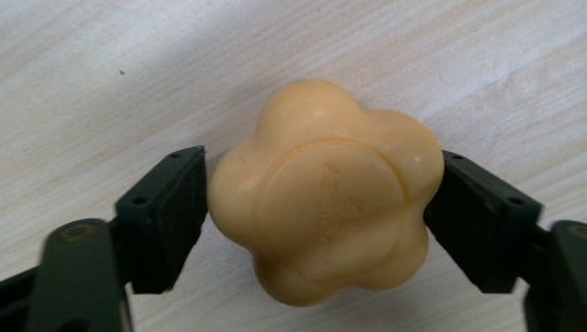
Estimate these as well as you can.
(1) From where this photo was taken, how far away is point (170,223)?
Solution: 71 mm
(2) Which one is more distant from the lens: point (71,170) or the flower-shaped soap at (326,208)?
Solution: Point (71,170)
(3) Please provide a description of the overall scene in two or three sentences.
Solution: A yellowish-orange, flower-shaped bar of soap with a round, embossed centre is positioned between the two black fingers of a gripper. Beneath it is a light-coloured surface with a wood-grain pattern.
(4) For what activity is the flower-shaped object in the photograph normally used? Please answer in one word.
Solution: Washing
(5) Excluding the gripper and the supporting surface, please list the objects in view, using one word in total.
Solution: Soap
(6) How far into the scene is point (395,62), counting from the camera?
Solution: 102 mm
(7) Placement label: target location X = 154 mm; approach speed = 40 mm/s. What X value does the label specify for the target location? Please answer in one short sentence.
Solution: The specified X value is 154 mm.
